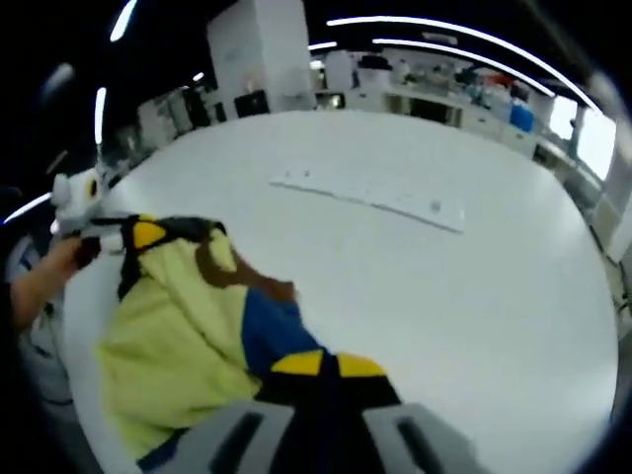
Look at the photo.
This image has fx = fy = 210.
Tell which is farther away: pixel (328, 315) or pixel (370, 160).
Pixel (370, 160).
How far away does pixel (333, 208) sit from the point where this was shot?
~260 millimeters.
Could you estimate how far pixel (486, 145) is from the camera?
~432 millimeters.
